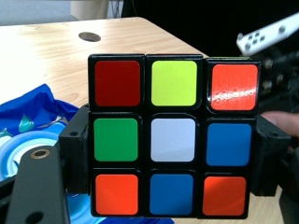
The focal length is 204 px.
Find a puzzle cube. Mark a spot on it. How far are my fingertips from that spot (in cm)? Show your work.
Where the fingertips would meet: at (159, 115), depth: about 11.2 cm
Puzzle cube: at (172, 140), depth: about 7.1 cm
Forward = object depth - fingertip depth = 7.1 - 11.2 = -4.1 cm
Right of the fingertips: about 0.1 cm
Down from the fingertips: about 0.8 cm
Distance = sqrt(forward^2 + right^2 + down^2) = sqrt((-4.1)^2 + 0.1^2 + 0.8^2) = 4.2 cm
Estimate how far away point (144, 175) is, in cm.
7.3
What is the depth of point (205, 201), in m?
0.073
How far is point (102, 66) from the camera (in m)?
0.070
